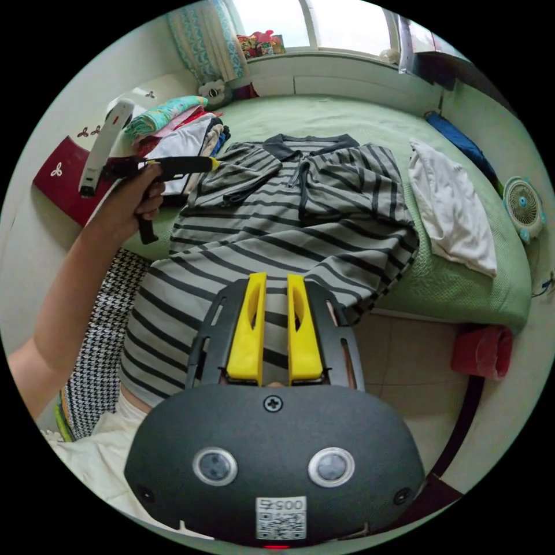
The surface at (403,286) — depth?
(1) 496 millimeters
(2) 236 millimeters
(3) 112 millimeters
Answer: 2
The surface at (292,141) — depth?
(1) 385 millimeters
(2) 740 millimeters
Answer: 1
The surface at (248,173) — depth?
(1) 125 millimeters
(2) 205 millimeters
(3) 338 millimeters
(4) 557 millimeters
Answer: 3
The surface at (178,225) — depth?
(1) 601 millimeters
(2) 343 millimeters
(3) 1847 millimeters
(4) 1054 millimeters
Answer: 2
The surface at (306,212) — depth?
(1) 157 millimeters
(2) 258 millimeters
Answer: 2
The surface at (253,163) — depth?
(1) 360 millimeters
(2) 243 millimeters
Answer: 1
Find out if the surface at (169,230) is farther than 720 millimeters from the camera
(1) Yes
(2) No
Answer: 2
